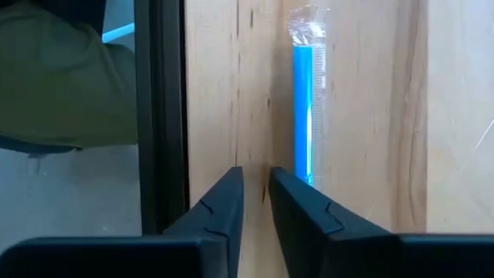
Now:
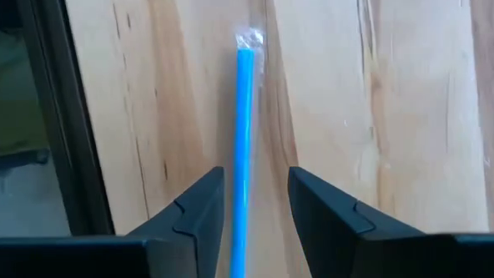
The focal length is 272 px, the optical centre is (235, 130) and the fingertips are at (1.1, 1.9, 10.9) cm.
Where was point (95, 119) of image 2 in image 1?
[192, 124]
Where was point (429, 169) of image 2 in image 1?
out of view
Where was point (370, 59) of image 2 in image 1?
out of view
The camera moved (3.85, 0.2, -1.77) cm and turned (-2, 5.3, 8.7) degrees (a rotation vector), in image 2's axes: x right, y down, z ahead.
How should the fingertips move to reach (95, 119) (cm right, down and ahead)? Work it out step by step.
Same point in image 1: (192, 124)
Lens distortion: small
Corrected for the turn = (192, 124) rotated by (2, -5.3, -8.7) degrees = (165, 123)
Disparity in x = 165 − 95 = 70 px
Pixels from centre = 165 − 235 = -70 px
Depth = (focal length × move right − pixels from centre × move ahead) / disparity = (272 × 3.85 − (-70) × (-1.77)) / 70 = (1047.2 − 123.9) / 70 = 923.3 / 70 = 13.2 cm
Right of the camera = (x − centre x) × depth / focal length = (95 − 235) × 13.2 / 272 = -6.8 cm
Down from the camera = (y − centre y) × depth / focal length = (119 − 130) × 13.2 / 272 = -0.5 cm
From the fingertips = (right, down, depth) − fingertips = (-6.8, -0.5, 13.2) − (1.1, 1.9, 10.9) = (-7.9, -2.4, 2.3) cm
Between the fingers? no
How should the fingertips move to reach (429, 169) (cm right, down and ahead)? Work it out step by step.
Same point in image 1: out of view, so can't triangulate
Estimated depth ≈ 12.5 cm
Right of the camera = (x − centre x) × depth / focal length = (429 − 235) × 12.5 / 272 = 8.9 cm
Down from the camera = (y − centre y) × depth / focal length = (169 − 130) × 12.5 / 272 = 1.8 cm
From the fingertips = (right, down, depth) − fingertips = (8.9, 1.8, 12.5) − (1.1, 1.9, 10.9) = (7.8, -0.1, 1.6) cm
Between the fingers? no
